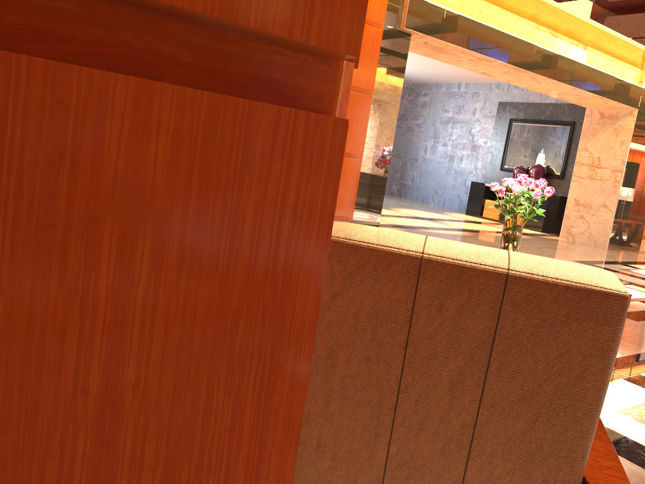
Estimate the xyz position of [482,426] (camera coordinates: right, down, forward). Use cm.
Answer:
(29, 37, 101)

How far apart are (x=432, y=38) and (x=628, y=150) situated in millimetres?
5677

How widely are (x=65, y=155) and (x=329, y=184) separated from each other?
8.0 inches

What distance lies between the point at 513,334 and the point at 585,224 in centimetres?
1152

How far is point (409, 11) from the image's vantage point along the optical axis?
22.9 feet

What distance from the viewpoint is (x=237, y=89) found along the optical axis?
426 millimetres

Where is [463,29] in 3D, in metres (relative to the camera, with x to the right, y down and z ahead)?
(1.92, -2.59, 7.59)

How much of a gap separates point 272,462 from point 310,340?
0.11m

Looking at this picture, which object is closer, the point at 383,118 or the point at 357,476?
the point at 357,476

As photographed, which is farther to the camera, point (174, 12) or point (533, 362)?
point (533, 362)

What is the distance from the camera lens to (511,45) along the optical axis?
8203mm

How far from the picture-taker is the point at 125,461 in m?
0.40

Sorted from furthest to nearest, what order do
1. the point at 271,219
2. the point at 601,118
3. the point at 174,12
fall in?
the point at 601,118 → the point at 271,219 → the point at 174,12

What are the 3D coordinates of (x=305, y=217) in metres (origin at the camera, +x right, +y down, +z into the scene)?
(-0.01, 0.00, 0.45)

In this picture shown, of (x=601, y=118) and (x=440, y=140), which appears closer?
(x=601, y=118)

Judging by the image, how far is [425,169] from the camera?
1645 centimetres

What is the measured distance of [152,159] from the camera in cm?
37

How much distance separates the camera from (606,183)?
11015mm

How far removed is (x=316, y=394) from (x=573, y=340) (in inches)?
18.8

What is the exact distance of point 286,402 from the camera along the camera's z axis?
18.8 inches

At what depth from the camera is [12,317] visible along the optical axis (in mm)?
342

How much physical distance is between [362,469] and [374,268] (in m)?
0.41

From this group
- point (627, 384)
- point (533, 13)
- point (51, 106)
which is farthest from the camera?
point (533, 13)
